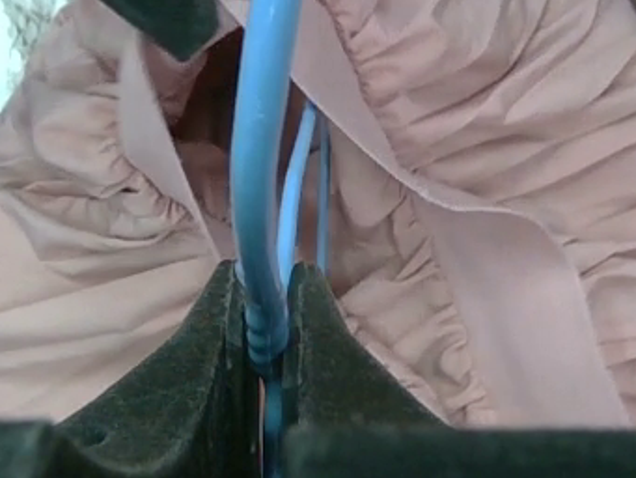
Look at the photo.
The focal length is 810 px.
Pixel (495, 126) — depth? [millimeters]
314 millimeters
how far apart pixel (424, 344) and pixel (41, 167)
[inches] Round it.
6 inches
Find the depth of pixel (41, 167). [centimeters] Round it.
32 centimeters
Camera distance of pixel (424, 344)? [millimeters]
281 millimeters
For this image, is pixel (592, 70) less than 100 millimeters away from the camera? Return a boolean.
false
